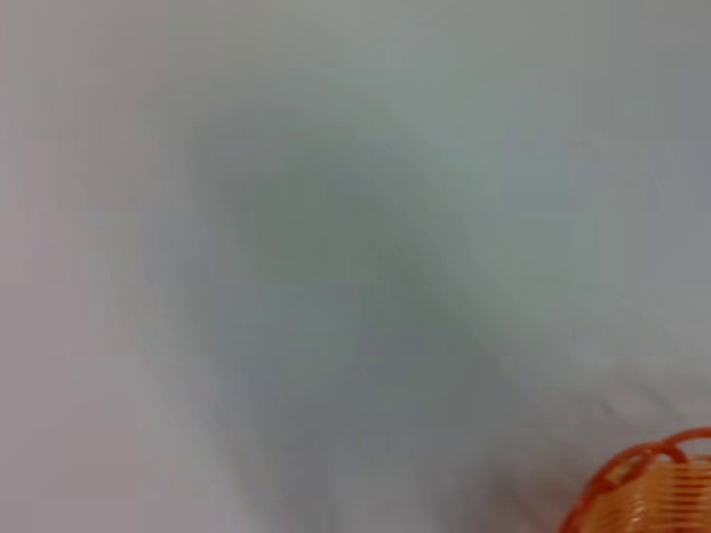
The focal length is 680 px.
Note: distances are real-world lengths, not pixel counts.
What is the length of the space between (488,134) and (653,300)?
0.100 m

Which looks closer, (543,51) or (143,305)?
(143,305)

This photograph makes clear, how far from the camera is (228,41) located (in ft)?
0.946

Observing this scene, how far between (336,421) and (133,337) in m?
0.070

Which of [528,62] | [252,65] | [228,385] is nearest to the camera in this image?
[228,385]

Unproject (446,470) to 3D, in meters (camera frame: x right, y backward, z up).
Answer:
(0.030, -0.226, -0.067)

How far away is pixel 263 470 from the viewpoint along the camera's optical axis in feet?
0.687

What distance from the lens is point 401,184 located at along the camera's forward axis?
0.279 meters

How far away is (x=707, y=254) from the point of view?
31.3cm

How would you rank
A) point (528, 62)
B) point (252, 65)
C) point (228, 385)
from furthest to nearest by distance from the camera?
point (528, 62)
point (252, 65)
point (228, 385)

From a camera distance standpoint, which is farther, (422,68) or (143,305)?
(422,68)

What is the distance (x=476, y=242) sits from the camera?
0.907ft

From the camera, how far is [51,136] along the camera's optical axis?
241mm

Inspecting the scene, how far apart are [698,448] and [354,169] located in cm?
16.5

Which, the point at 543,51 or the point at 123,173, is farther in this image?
the point at 543,51

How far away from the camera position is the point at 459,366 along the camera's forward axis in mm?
246

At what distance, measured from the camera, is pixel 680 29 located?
400mm

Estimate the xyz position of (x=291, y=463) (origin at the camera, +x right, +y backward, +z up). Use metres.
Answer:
(-0.020, -0.213, -0.061)

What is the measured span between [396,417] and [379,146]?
0.115 meters

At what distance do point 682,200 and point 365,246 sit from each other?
0.541 feet

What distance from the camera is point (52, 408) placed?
200 mm

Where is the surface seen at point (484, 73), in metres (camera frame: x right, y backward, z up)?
(0.061, -0.328, 0.092)

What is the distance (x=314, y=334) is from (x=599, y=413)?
11.0 cm
